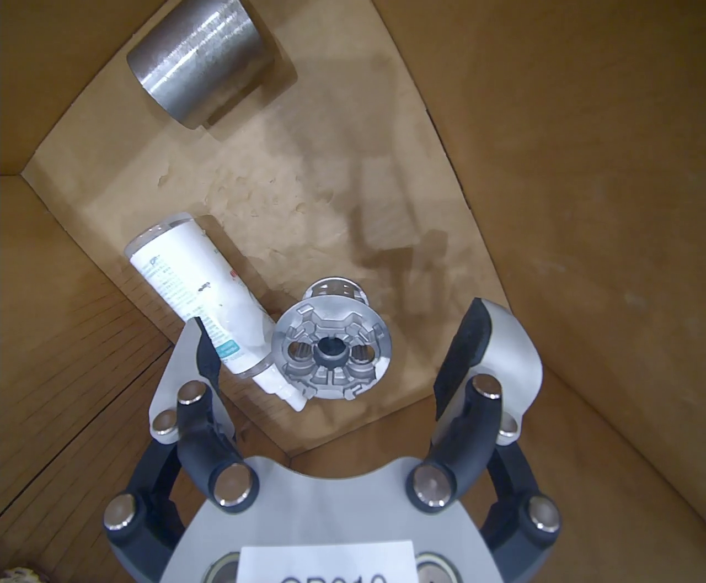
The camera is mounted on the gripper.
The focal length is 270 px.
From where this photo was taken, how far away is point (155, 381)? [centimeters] It's roughly 17.1 centimeters from the lens.
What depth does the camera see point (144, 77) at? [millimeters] 99 millimeters or so.
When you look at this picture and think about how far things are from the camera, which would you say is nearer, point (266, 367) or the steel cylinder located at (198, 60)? The steel cylinder located at (198, 60), by the look of it.
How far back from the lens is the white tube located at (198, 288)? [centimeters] That's 13.7 centimeters.
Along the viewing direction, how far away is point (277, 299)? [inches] Approximately 7.1 inches.
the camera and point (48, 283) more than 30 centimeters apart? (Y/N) N
